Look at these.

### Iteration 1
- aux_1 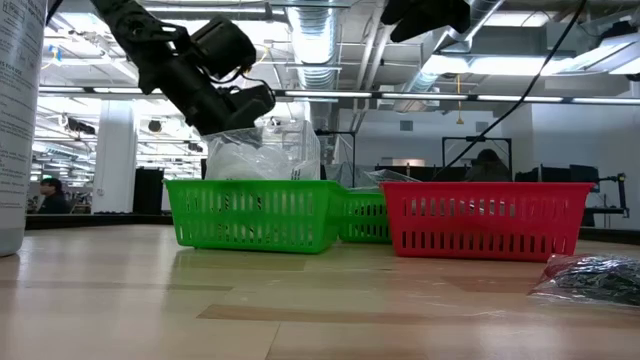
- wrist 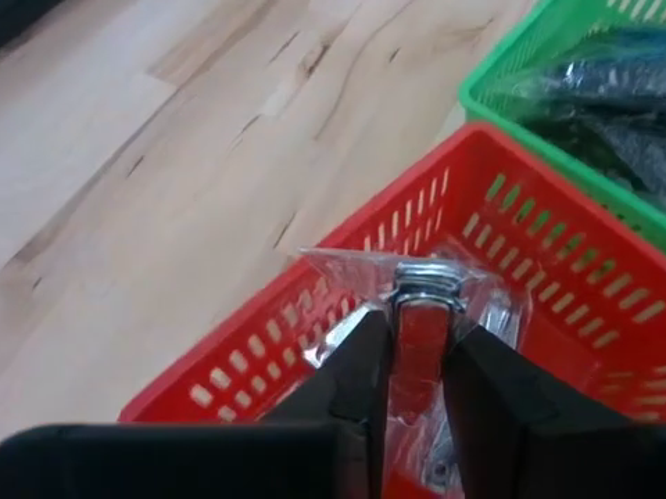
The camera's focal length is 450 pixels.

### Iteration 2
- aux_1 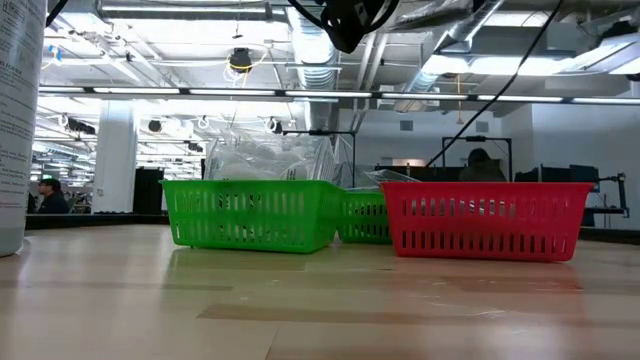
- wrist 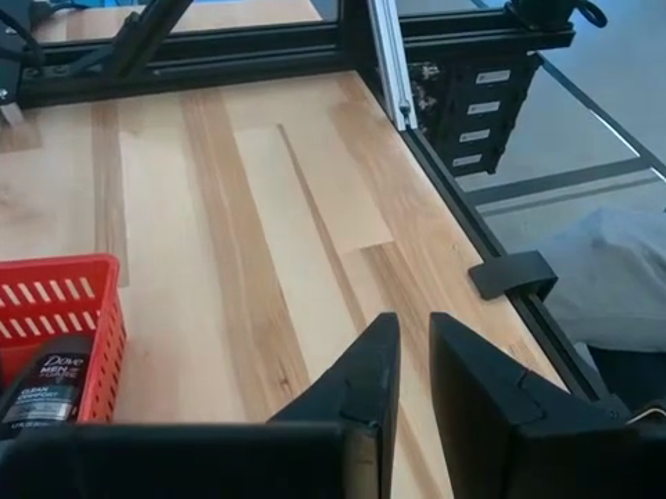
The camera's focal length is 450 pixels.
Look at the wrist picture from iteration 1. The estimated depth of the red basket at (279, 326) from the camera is 5.7 in.
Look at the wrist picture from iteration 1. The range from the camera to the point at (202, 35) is 10.4 in.
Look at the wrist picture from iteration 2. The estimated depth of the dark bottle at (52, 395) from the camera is 8.4 in.
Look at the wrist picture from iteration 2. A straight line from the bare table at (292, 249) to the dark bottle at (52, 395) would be 6.2 in long.
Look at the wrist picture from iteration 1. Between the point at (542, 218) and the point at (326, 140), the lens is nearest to the point at (542, 218).
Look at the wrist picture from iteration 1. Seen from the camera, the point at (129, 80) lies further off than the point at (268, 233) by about 1.6 in.
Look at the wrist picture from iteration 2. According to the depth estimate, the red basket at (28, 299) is 9.7 in from the camera.
